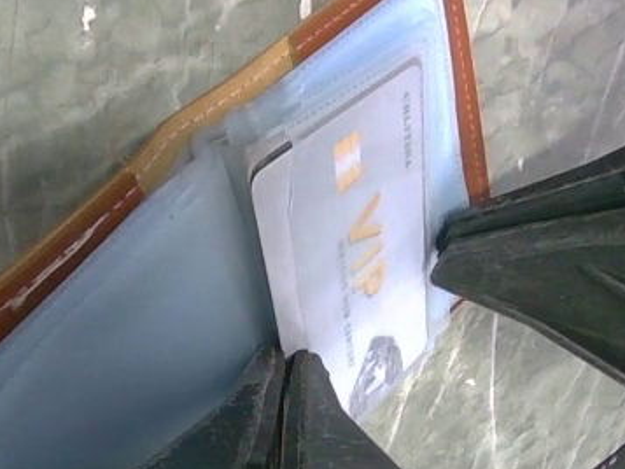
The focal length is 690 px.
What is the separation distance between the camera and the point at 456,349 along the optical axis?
0.22 metres

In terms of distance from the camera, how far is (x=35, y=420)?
12.2 cm

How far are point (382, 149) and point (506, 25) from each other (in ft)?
0.22

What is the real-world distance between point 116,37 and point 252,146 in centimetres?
3.1

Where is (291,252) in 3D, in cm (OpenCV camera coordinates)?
(-0.4, 0.4, 13.8)

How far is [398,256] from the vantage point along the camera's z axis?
16.8 cm

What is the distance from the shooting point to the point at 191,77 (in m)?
0.14

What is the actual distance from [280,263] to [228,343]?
0.065ft

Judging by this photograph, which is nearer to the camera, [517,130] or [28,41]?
[28,41]

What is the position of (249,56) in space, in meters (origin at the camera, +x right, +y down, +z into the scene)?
(-0.013, -0.036, 0.143)

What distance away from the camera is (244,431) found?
96 mm

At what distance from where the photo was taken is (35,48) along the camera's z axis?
11.7 centimetres

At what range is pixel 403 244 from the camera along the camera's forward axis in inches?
6.62

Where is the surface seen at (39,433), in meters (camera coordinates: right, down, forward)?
(-0.049, 0.036, 0.122)

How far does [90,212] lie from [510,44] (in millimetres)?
128

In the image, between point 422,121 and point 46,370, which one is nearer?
point 46,370

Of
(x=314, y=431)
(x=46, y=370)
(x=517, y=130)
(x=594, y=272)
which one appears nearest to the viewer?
(x=314, y=431)

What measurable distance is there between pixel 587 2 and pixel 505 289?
0.10 metres

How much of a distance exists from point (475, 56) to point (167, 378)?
118mm

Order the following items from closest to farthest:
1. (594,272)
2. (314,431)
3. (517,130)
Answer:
(314,431)
(594,272)
(517,130)

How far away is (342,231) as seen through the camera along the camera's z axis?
5.86 inches

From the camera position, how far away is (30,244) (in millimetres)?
124

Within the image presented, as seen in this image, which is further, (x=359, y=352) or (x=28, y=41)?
(x=359, y=352)
